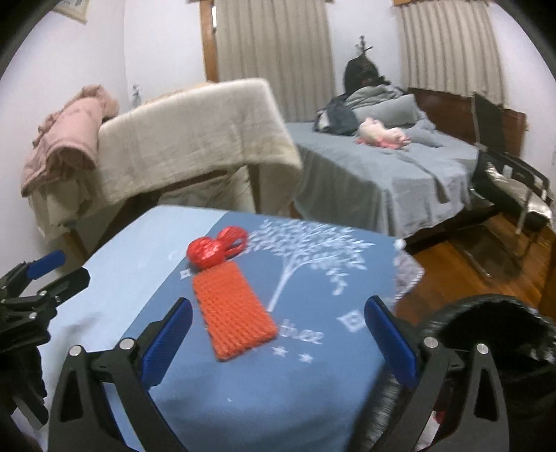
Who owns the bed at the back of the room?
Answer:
Can't tell from the photo
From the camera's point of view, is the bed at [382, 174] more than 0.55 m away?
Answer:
Yep
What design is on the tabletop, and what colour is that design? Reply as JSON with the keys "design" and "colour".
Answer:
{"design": "tree and flowers", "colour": "white"}
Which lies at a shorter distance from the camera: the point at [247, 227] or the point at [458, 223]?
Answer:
The point at [247, 227]
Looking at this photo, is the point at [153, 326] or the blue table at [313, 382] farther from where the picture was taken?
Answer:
The blue table at [313, 382]
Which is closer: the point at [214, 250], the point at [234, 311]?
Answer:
The point at [234, 311]
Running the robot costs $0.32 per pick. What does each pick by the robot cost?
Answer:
Each pick costs $0.32.
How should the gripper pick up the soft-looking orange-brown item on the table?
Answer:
Pinch it gently near the middle
